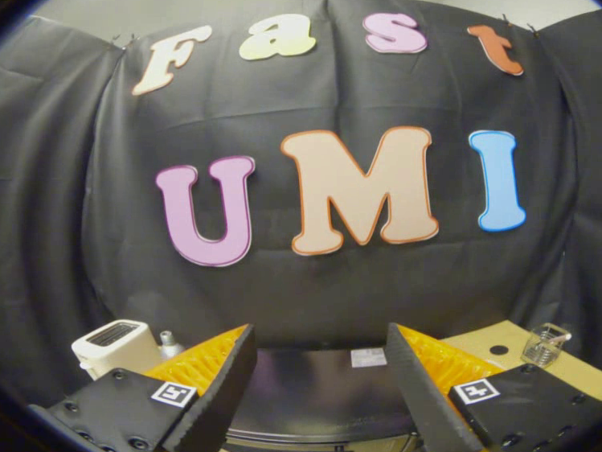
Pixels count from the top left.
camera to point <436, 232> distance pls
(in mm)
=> I'd say 598 mm.
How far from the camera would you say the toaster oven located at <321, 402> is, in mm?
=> Estimated at 375 mm.
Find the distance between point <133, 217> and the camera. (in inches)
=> It's roughly 26.5 in from the lens.
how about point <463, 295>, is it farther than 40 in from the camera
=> no
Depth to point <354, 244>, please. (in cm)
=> 61.9 cm or so.
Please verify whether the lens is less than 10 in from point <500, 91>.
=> no
